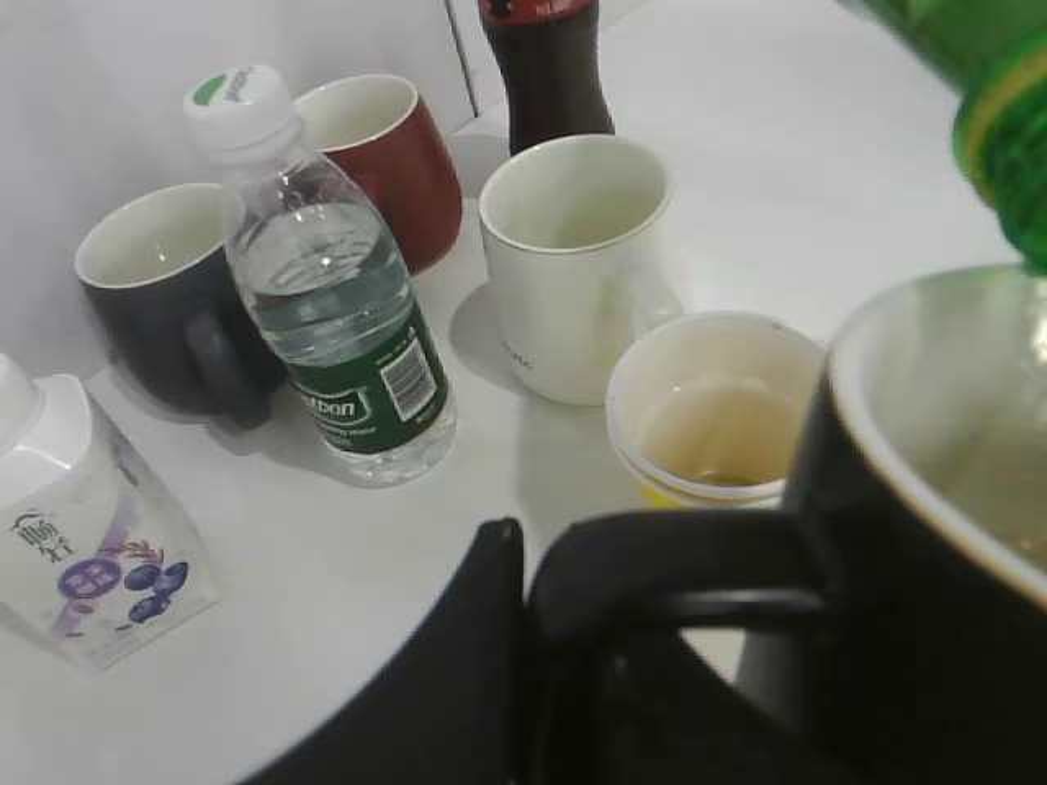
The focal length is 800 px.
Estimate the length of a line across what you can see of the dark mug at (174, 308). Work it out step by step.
Physical span: about 11.2 cm
Endpoints: (139, 198), (209, 416)
Span in the image = sqrt((209 - 139)^2 + (416 - 198)^2) = 229 px
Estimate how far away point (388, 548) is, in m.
0.325
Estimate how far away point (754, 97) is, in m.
0.514
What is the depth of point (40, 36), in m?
0.366
